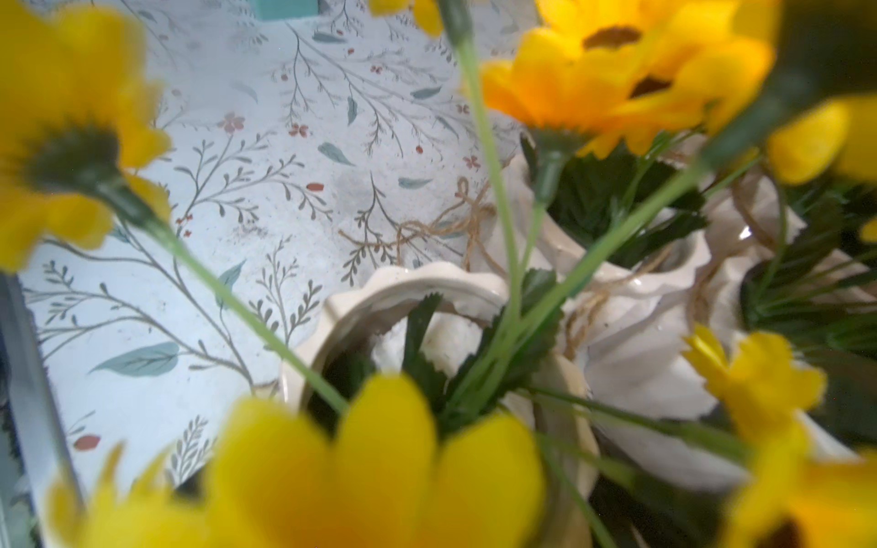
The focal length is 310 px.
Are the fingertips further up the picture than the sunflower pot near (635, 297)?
no

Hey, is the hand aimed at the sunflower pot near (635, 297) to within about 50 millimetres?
no

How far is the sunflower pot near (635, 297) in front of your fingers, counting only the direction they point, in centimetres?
3.8

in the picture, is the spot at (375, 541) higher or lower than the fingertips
lower

